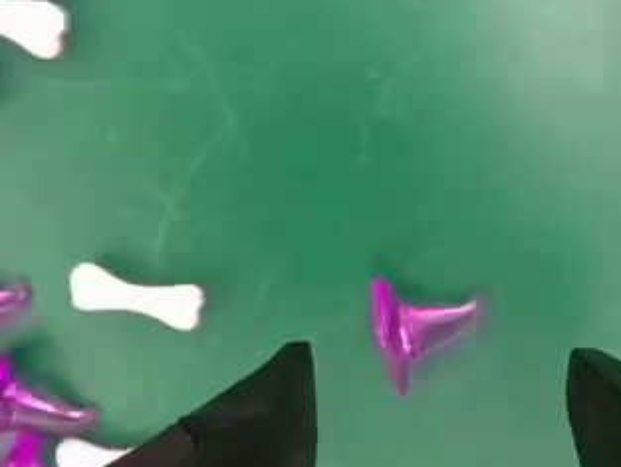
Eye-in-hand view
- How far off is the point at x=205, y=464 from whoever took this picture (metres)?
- approximately 0.067 metres
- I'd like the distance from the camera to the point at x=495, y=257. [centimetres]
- approximately 12.3 centimetres
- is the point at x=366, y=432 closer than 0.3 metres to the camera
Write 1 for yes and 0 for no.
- 1
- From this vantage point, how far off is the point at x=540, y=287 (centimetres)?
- approximately 12.3 centimetres
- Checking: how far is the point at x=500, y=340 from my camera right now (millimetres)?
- approximately 127 millimetres
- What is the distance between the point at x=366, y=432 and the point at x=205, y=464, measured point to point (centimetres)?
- approximately 7.5 centimetres
